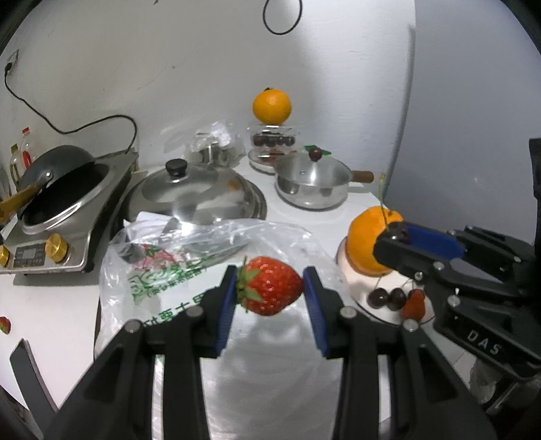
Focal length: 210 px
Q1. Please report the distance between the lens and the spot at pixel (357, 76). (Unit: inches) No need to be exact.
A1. 22 inches.

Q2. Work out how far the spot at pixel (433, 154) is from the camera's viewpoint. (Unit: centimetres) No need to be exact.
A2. 41 centimetres.

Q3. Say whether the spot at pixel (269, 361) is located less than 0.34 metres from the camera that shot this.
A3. Yes.

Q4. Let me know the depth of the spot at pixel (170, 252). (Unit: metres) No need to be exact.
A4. 0.26 metres.

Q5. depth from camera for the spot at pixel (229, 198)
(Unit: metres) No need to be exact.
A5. 0.36 metres.

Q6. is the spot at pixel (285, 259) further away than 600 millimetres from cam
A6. No.

